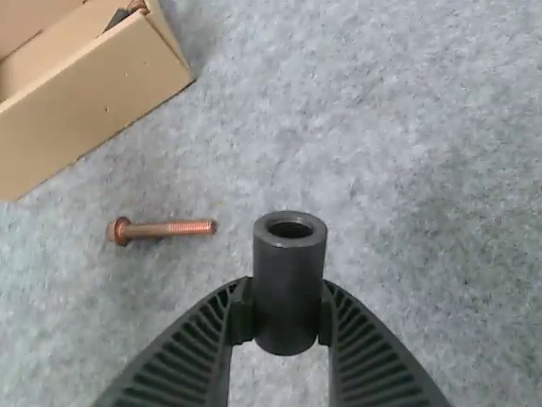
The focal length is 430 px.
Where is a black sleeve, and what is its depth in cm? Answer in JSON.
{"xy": [288, 276], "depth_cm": 11.2}
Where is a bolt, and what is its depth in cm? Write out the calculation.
Position in the image: (160, 228)
Opposite edges: (107, 231), (216, 231)
Size in pixels = 216 - 107 = 109 px
Physical size ≈ 7.5 cm
Depth = focal length · physical size / size in pixels = 430 · 7.5 / 109 = 29.6 cm
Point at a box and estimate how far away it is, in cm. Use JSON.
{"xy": [84, 98], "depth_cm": 30.6}
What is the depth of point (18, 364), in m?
0.29
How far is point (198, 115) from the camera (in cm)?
32.5
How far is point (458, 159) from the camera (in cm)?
25.0
